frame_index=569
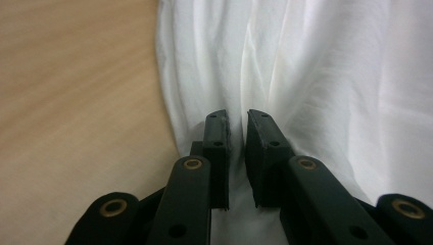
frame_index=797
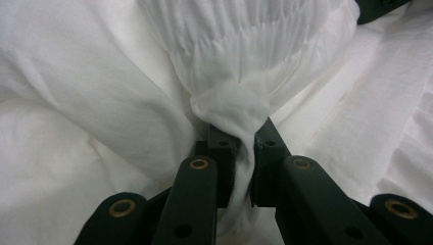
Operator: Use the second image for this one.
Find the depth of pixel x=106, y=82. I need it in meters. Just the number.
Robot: 0.102
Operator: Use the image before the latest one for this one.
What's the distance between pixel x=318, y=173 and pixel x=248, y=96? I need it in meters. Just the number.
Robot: 0.078
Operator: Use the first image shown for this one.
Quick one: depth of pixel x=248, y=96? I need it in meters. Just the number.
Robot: 0.137
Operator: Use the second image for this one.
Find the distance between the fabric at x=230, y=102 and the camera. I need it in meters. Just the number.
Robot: 0.093
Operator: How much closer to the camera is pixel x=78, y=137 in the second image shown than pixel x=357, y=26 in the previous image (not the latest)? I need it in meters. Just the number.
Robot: 0.041
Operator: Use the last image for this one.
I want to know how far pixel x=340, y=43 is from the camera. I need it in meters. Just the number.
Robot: 0.144
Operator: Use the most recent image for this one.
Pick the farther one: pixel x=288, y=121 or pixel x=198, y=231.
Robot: pixel x=288, y=121
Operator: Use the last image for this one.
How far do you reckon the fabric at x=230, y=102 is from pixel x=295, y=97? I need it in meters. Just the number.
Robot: 0.075
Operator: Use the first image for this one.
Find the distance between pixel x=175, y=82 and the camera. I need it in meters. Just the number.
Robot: 0.152
